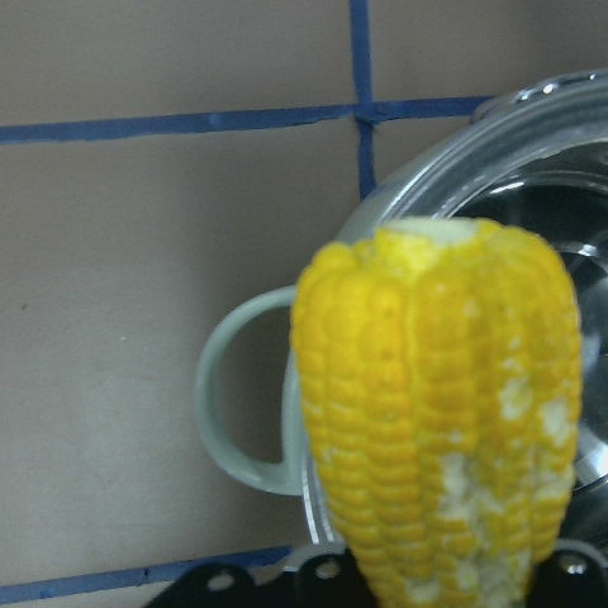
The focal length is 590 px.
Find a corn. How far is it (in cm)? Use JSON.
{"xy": [437, 326], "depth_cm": 10.3}
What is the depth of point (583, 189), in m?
0.284
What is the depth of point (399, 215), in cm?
18.9
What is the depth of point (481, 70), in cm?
31.8
